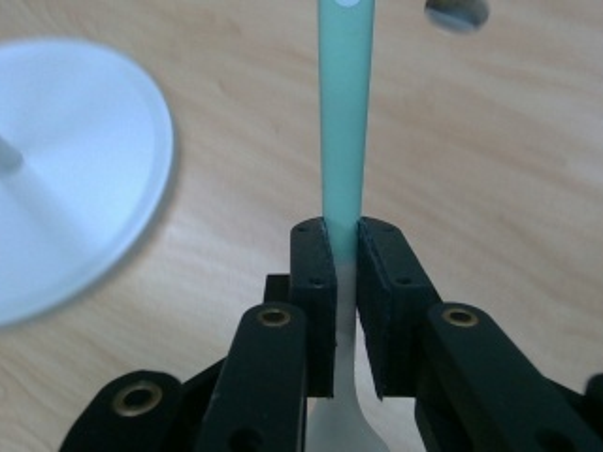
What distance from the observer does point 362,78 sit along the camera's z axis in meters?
0.08

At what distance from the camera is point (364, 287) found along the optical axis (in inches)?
3.66

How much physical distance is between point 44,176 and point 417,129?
0.24 meters

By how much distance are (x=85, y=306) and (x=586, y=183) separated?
310mm

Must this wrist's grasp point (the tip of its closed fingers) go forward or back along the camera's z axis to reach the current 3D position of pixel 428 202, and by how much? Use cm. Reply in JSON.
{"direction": "forward", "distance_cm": 13.9}

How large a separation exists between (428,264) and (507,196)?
7.0 cm

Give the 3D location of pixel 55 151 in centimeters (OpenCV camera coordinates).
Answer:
(-15.6, -4.7, 26.1)

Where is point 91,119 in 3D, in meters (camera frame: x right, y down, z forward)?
(-0.138, -0.070, 0.270)

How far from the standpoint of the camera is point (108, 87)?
280mm

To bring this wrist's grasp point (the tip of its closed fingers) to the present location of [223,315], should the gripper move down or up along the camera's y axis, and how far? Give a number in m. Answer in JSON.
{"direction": "down", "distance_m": 0.043}

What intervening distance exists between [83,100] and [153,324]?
0.16 m

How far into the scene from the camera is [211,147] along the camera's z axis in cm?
27.0

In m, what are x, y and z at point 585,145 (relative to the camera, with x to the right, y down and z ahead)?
(0.186, -0.053, 0.264)

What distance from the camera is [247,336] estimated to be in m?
0.07

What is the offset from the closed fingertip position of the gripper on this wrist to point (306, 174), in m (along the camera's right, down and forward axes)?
(-0.007, -0.039, 0.148)

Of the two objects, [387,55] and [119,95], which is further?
[387,55]

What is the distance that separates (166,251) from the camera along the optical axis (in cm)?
24.2

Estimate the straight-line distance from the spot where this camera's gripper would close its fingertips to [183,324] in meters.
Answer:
0.14

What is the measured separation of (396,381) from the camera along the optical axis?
80 millimetres

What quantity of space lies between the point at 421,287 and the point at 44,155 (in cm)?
26.7

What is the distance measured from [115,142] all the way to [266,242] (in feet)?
0.39

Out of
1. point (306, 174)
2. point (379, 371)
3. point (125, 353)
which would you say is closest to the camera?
point (379, 371)

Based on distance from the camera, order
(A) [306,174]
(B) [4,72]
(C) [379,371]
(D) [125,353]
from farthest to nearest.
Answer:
(B) [4,72], (A) [306,174], (D) [125,353], (C) [379,371]

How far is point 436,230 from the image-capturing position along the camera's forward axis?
24.3cm

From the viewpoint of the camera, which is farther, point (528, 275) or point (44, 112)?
point (44, 112)

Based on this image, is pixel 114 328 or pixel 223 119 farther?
pixel 223 119

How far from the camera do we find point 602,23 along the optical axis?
308 mm
